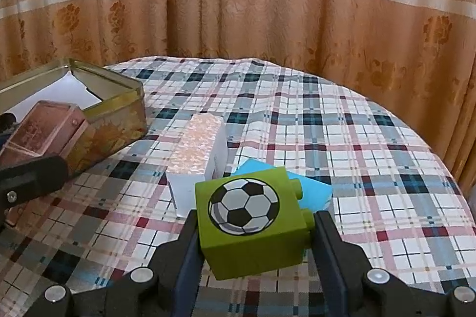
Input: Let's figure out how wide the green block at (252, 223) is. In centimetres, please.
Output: 4.1
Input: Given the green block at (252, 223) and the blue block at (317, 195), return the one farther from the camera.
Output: blue block
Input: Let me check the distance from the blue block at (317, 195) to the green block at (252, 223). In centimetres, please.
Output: 8.5
